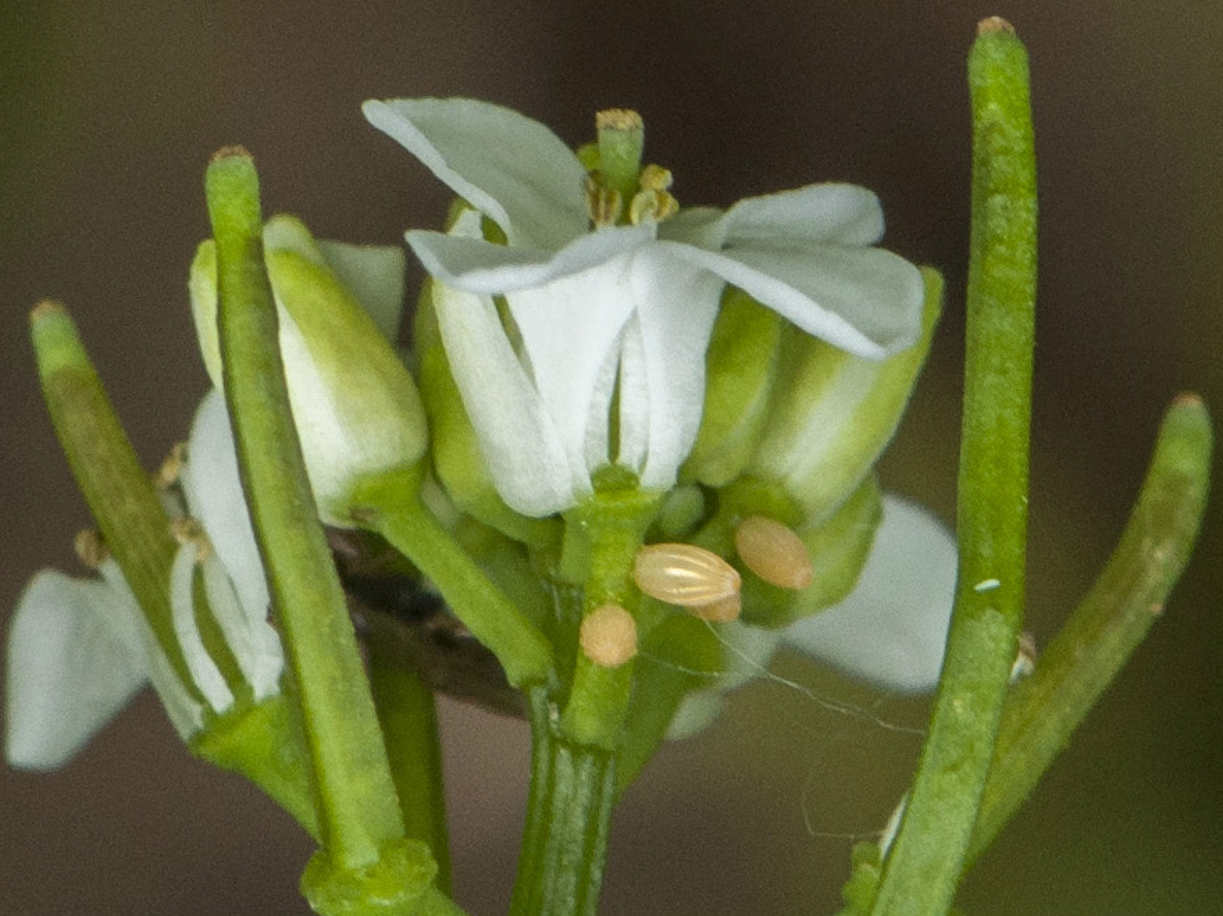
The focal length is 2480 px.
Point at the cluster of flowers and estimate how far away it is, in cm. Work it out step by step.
Pixel: (542, 413)
Endpoints: (21, 601), (931, 330)
Size in the image = sqrt((931 - 21)^2 + (601 - 330)^2) = 949 px
Physical size: about 1.1 cm
Depth = focal length * physical size / size in the image = 2480 * 1.1 / 949 = 2.9 cm
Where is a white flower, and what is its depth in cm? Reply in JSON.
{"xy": [619, 299], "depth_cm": 2.7}
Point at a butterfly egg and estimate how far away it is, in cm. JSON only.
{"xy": [684, 574], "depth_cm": 2.8}
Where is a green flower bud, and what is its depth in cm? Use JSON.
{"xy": [331, 355], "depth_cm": 2.8}
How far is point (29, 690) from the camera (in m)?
0.033
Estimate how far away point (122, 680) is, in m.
0.034
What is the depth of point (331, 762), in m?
0.026
